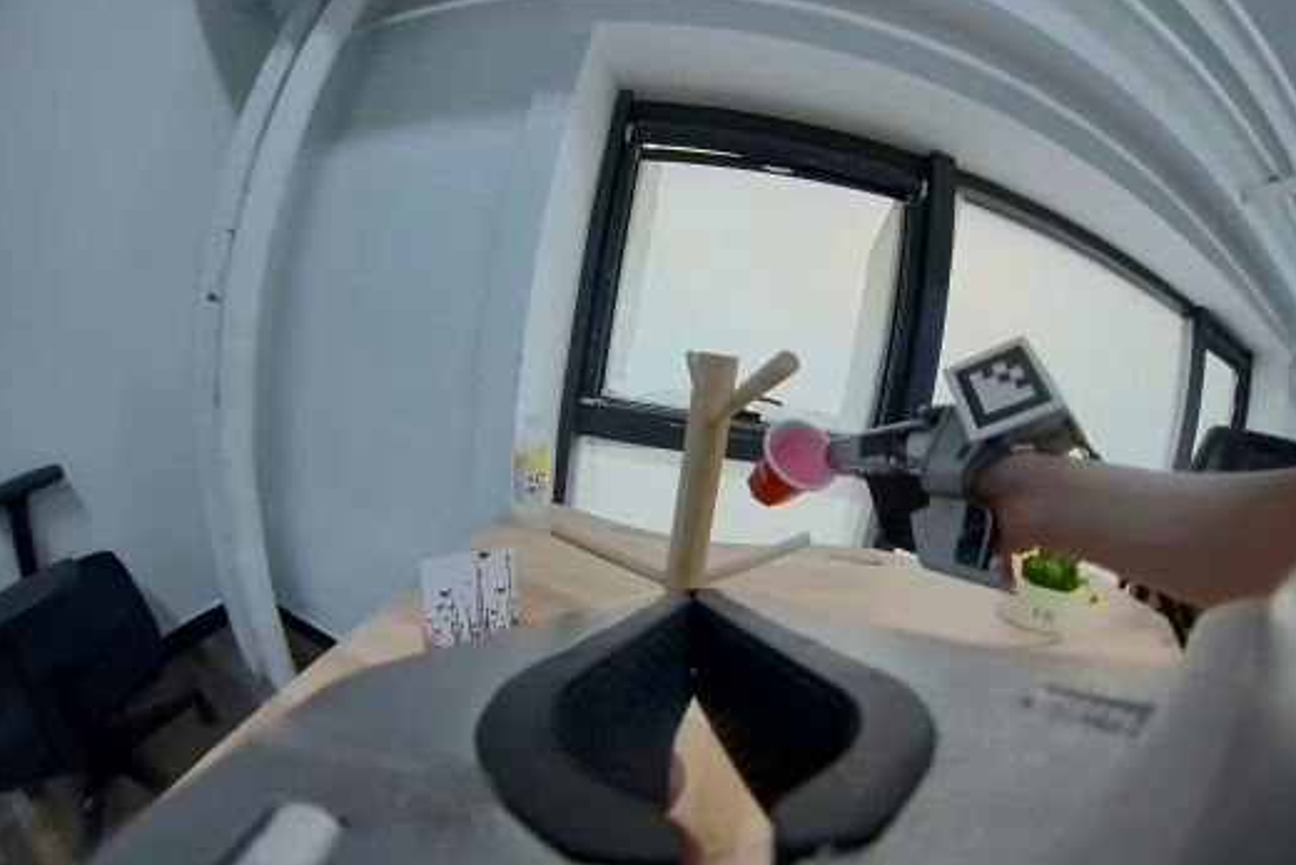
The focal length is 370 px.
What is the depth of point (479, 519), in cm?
69.9
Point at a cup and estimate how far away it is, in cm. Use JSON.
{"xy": [796, 467], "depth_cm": 32.2}
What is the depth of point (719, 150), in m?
0.900
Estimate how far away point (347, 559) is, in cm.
77.3
